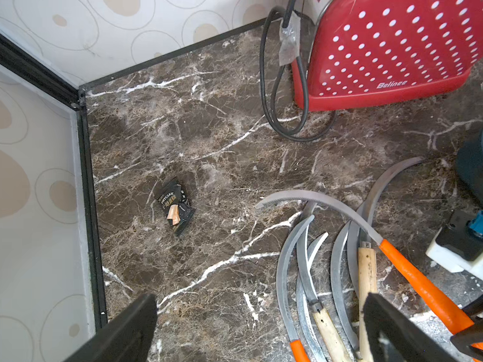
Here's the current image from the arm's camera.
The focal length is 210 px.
Please estimate how far the orange handle at column 302, row 356 lies ahead of the gripper tips along its pointing axis.
approximately 10 cm

How far do the fingertips need to slide left or right to match up with the orange handle at column 302, row 356?
right: 6 cm

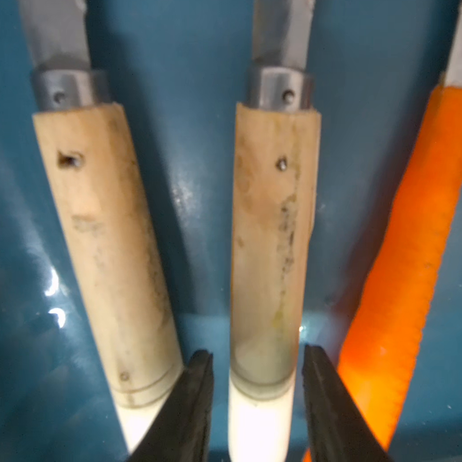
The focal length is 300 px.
How far do the fingertips need to slide left or right to match up with the orange handle at column 379, row 352?
right: 4 cm

